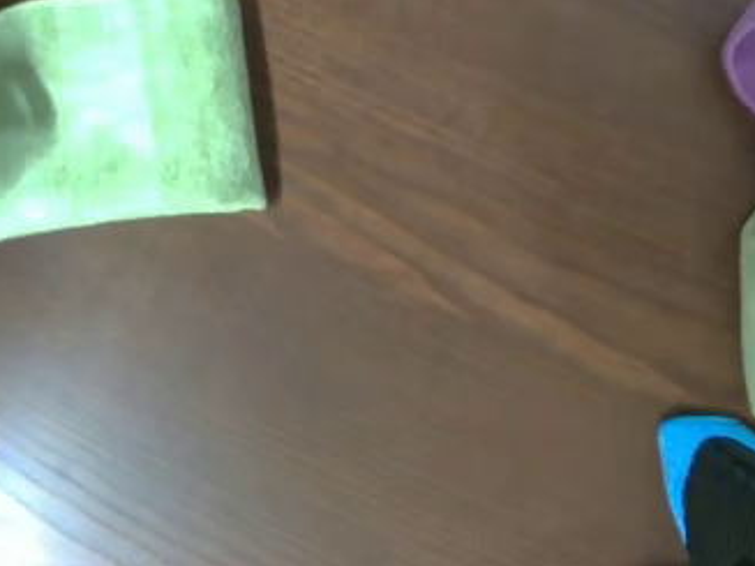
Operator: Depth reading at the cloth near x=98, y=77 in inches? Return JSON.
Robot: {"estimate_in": 14.3}
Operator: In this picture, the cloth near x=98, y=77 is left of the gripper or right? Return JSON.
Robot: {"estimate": "left"}
